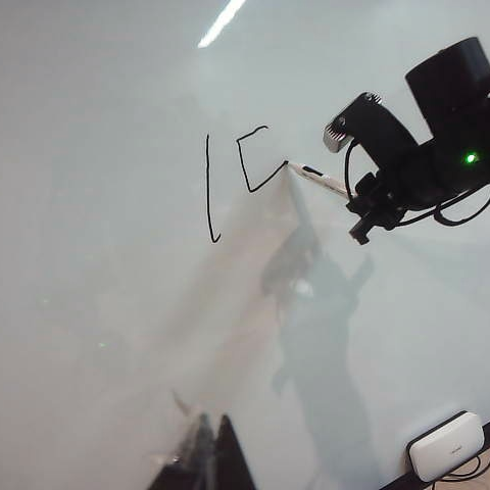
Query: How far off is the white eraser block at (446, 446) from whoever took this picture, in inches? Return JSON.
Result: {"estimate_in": 27.4}
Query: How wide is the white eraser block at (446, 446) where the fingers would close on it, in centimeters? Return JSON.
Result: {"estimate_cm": 6.5}
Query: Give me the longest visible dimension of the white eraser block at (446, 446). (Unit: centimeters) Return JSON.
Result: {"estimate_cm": 12.8}
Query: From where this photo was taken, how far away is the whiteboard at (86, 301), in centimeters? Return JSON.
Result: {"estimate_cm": 53.2}
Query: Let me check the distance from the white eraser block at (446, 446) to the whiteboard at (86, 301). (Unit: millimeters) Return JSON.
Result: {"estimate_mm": 558}
